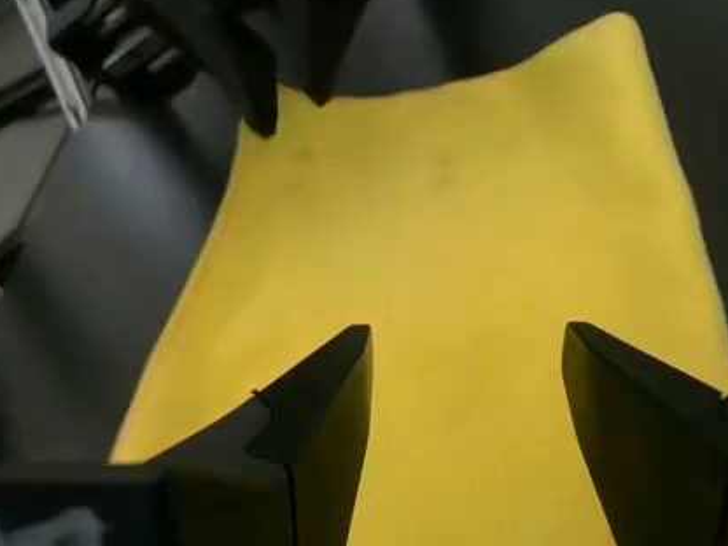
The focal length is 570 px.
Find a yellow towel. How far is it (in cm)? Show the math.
Location: (462, 214)
Opposite edges: (134, 399), (707, 265)
Size in pixels = √((707 - 134)² + (399 - 265)²) = 588 px
Actual size ≈ 21.7 cm
Distance = focal length × actual size / size in pixels = 570 × 21.7 / 588 = 21.0 cm
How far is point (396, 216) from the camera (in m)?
0.243
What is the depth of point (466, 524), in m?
0.152
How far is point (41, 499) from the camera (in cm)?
3.5
